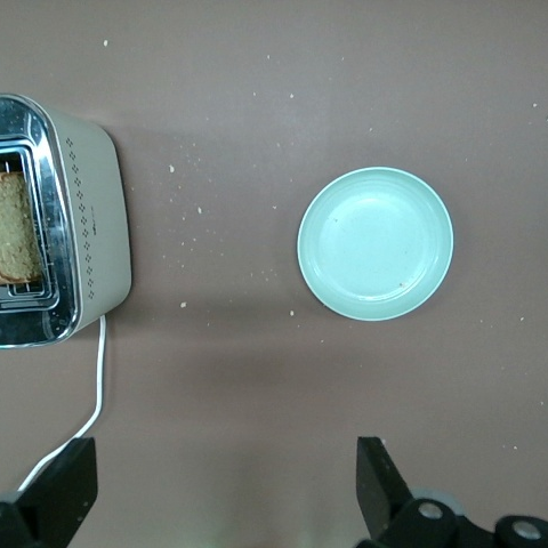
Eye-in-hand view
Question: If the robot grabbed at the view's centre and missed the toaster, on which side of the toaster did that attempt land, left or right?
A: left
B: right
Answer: B

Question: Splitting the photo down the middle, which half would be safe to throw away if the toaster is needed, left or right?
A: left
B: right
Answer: B

